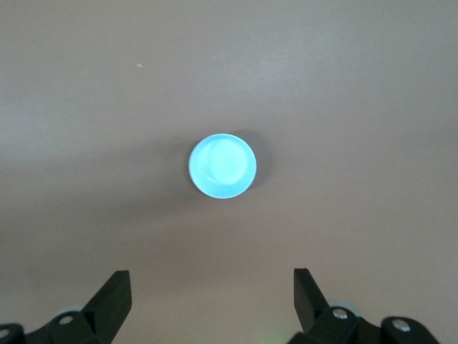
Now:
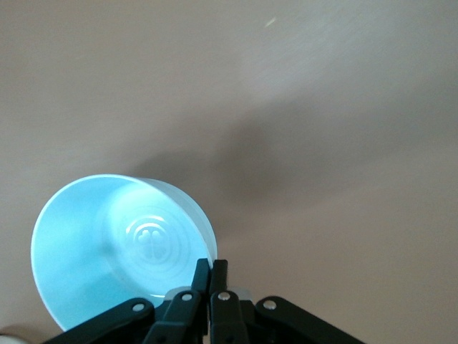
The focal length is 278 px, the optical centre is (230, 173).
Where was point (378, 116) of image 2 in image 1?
[188, 123]
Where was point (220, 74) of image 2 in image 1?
[107, 81]
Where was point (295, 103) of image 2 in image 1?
[146, 106]
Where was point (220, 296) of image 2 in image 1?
on the gripper
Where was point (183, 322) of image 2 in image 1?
on the gripper
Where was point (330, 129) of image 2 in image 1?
[163, 124]
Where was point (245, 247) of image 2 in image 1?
[109, 185]
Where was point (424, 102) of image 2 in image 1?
[211, 121]
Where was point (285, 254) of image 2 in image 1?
[132, 193]
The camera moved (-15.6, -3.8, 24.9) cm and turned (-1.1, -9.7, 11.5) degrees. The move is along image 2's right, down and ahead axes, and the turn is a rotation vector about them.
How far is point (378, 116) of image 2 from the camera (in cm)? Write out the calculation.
Match in image 1: (188, 123)
Lens distortion: small
Corrected for the turn = (188, 123) rotated by (1.1, 9.7, -11.5) degrees = (225, 123)
Parallax in x = 225 - 378 = -153 px
Pixels from centre = 225 - 230 = -5 px
Depth = (focal length × move right - pixels from centre × move ahead) / parallax = (278 × (-15.6) - (-5) × 24.9) / (-153) = (-4336.8 - (-124.5)) / (-153) = -4212.3 / (-153) = 27.5 cm
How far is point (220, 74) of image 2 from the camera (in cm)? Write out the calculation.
Match in image 1: (107, 81)
Lens distortion: small
Corrected for the turn = (107, 81) rotated by (1.1, 9.7, -11.5) degrees = (144, 101)
Parallax in x = 144 - 220 = -76 px
Pixels from centre = 144 - 230 = -86 px
Depth = (focal length × move right - pixels from centre × move ahead) / parallax = (278 × (-15.6) - (-86) × 24.9) / (-76) = (-4336.8 - (-2141.4)) / (-76) = -2195.4 / (-76) = 28.9 cm
